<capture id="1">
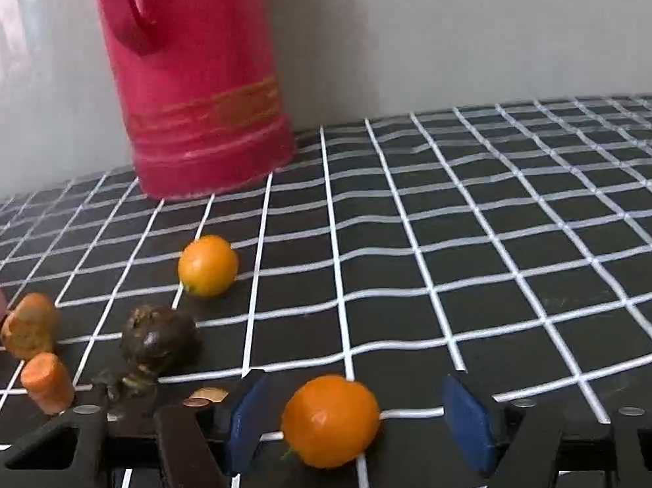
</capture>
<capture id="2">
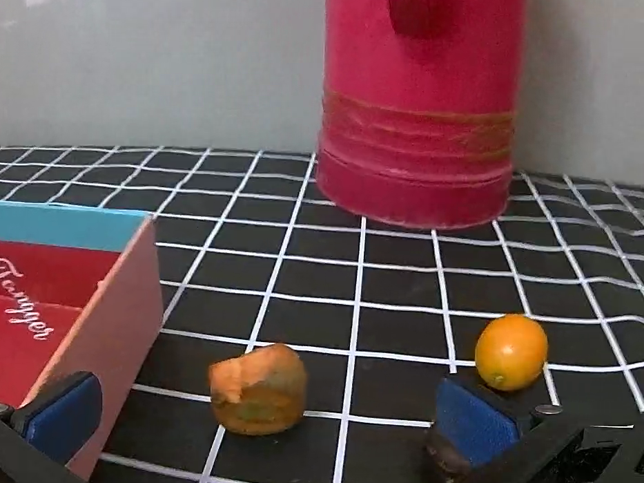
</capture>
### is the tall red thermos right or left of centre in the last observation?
right

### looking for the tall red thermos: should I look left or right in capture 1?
left

